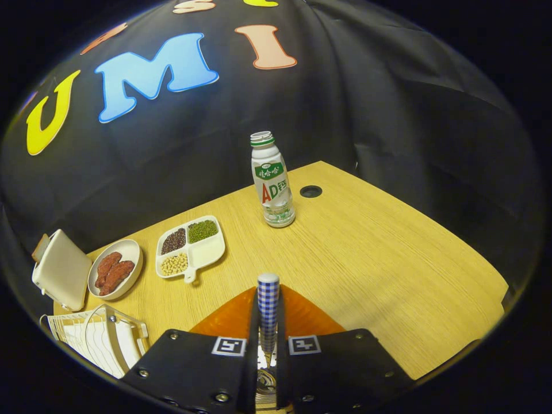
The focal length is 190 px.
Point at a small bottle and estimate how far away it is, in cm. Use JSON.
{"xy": [267, 160], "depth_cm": 26.9}
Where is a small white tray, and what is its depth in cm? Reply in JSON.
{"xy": [205, 250], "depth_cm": 32.3}
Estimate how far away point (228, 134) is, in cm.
47.4
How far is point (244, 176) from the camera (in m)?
0.550
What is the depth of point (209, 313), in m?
0.227
